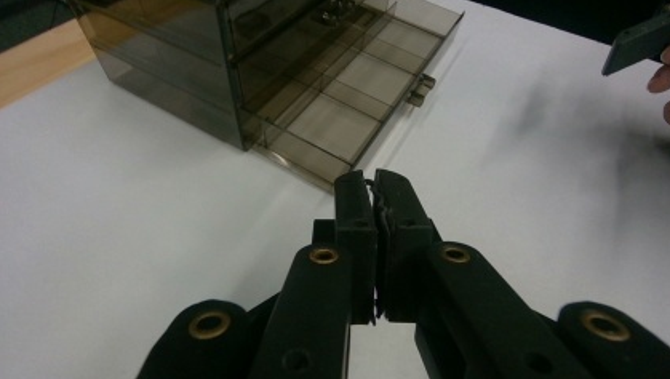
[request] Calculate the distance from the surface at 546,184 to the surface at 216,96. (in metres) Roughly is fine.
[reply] 0.23 m
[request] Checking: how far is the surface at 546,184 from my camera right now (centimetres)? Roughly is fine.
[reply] 25 cm
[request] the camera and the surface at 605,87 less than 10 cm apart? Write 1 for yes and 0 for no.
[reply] 0
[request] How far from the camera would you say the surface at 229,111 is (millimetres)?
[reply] 212 mm
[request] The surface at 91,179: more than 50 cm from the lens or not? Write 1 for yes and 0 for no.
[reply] 0
